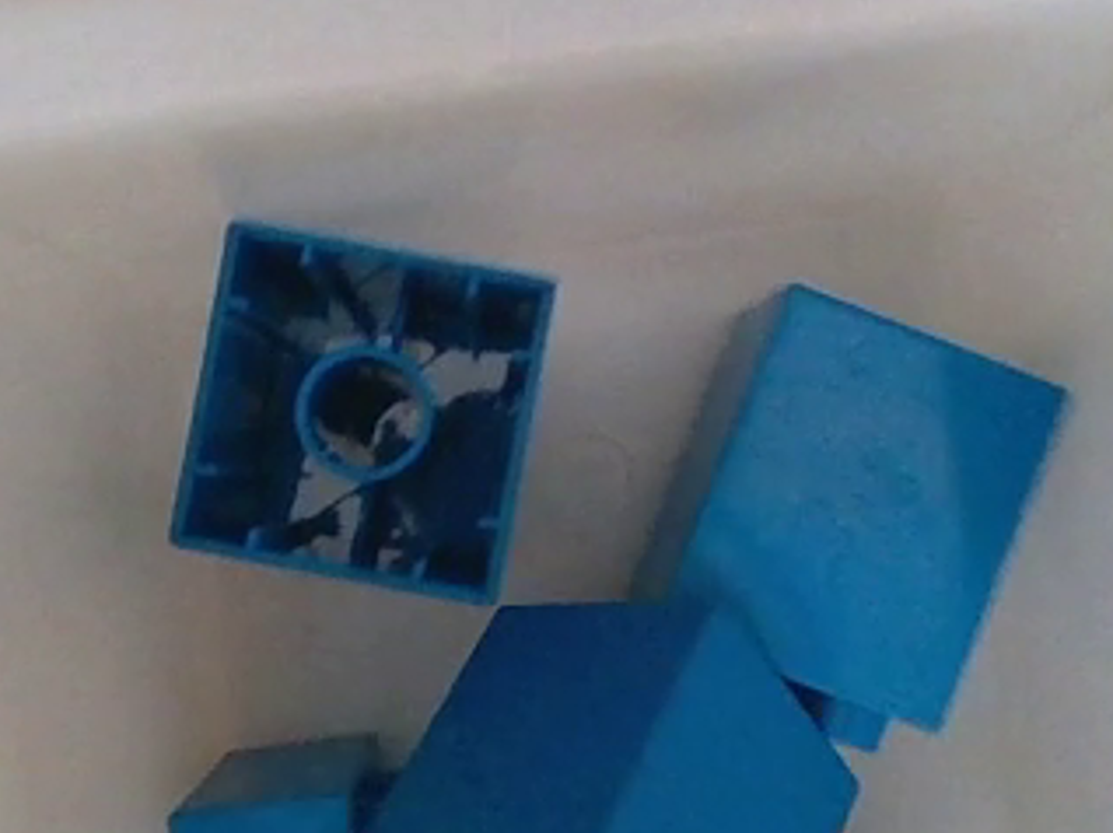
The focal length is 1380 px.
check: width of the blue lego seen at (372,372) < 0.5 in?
no
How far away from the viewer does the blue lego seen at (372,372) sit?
about 5 in
